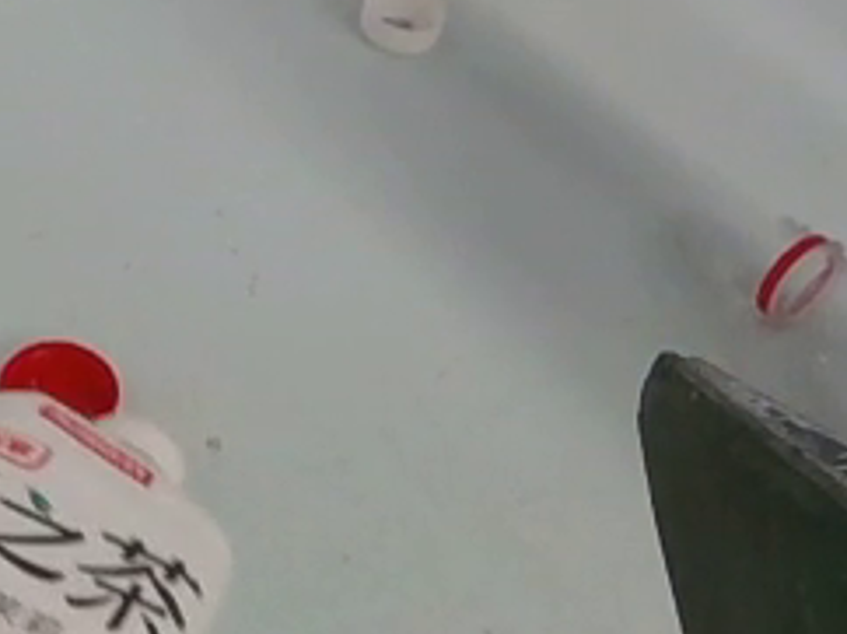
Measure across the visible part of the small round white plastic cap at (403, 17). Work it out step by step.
Actual span ≈ 3.1 cm
Edge pixels: (362, 4), (442, 31)
Span in pixels = √((442 - 362)² + (31 - 4)²) = 84 px
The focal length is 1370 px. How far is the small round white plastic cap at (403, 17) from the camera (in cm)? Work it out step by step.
Distance from the camera = focal length · actual span / span in pixels = 1370 · 3.1 / 84 = 50.6 cm
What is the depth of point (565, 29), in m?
0.528
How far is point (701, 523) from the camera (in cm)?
13.2
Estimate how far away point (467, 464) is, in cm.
37.8
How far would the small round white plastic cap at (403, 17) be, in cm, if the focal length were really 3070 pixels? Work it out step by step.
Distance from the camera = focal length · actual span / span in pixels = 3070 · 3.1 / 84 = 113.3 cm
